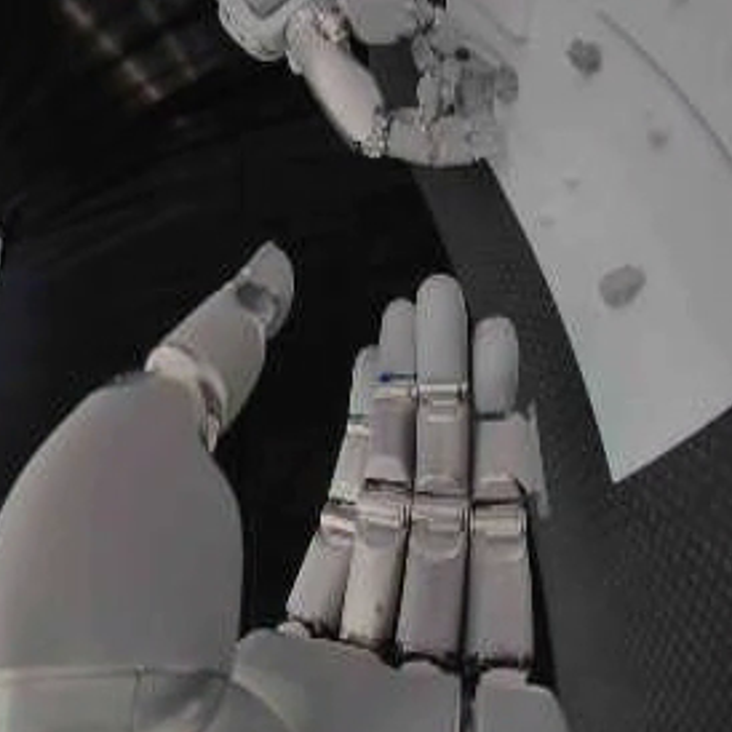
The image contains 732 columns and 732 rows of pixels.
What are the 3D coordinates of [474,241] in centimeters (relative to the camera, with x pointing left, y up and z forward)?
(-13.4, 12.1, 43.8)

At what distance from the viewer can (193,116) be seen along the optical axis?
1.35 metres

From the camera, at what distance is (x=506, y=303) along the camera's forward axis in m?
0.38

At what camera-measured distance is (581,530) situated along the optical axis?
0.28 meters

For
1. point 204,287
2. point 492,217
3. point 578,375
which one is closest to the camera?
point 578,375

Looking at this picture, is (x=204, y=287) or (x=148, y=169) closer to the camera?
(x=204, y=287)

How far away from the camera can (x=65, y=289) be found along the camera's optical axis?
983mm

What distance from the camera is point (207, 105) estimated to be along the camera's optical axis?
1.35 m

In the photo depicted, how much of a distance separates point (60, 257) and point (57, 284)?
5.99 inches

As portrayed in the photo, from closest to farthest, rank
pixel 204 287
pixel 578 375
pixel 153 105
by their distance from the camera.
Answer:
pixel 578 375
pixel 204 287
pixel 153 105

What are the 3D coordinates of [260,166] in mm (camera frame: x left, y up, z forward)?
(337, 562, 1170)

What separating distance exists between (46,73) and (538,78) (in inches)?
65.96

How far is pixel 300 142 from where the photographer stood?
3.926ft

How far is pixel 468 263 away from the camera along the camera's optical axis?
0.47 metres

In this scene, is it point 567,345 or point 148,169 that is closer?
point 567,345

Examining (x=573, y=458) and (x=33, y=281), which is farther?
(x=33, y=281)

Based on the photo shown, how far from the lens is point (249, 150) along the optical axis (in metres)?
1.25

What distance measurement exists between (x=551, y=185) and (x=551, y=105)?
5.1 cm

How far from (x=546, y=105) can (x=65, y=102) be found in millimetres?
1693

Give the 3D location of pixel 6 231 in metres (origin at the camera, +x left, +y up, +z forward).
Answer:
(1.669, 0.614, 1.148)

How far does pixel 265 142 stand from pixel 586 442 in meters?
1.32

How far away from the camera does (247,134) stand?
1.31m

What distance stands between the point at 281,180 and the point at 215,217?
235 mm
